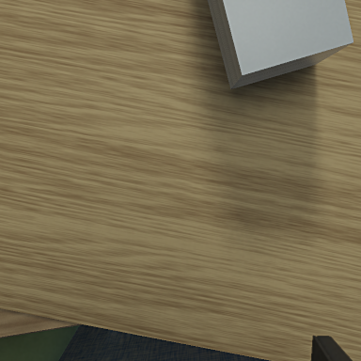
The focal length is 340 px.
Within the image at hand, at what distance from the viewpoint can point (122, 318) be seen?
0.785ft

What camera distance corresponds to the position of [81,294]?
0.782 feet

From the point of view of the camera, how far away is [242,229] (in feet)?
0.749

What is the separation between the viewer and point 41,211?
0.232 m

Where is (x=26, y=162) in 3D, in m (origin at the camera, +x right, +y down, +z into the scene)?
(-0.104, -0.012, 0.227)

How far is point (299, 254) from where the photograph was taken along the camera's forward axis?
0.229m

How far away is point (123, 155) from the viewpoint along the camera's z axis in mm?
225

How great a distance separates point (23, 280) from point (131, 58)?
0.169 m

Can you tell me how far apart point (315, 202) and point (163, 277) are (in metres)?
0.114

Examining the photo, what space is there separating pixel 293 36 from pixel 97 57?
121mm

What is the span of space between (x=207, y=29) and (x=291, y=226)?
0.138 meters

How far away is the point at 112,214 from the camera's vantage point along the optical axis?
0.230 m

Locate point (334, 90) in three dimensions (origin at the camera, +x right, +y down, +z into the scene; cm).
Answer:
(9.7, -5.7, 21.5)

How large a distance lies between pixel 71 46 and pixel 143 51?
1.81 inches

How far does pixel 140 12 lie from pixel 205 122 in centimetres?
8.0

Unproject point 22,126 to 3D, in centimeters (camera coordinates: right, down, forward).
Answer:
(-10.4, -3.6, 22.4)

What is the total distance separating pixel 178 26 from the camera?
0.699ft

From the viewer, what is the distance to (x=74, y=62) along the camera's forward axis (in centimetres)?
21.8
